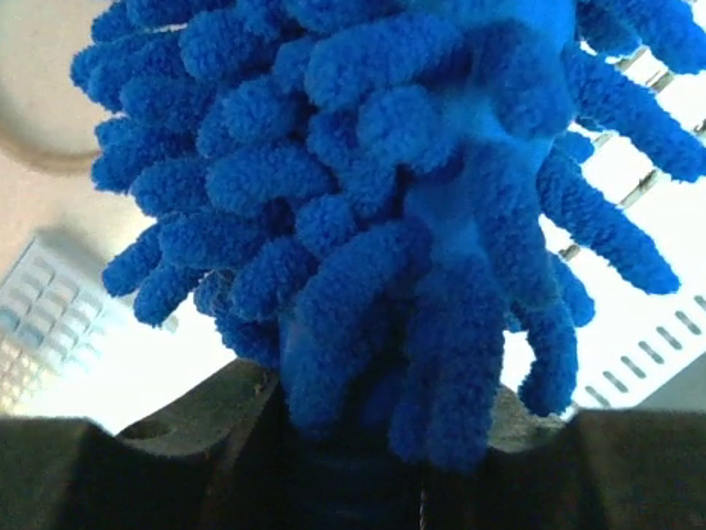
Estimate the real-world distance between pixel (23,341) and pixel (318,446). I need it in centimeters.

Approximately 24.6 cm.

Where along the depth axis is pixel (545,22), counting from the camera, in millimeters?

Approximately 72 mm.

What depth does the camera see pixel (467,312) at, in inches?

Approximately 2.9 in.

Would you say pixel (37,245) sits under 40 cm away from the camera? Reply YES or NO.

YES.

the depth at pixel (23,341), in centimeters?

Approximately 28.4 cm.

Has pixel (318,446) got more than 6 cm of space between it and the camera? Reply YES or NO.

YES.

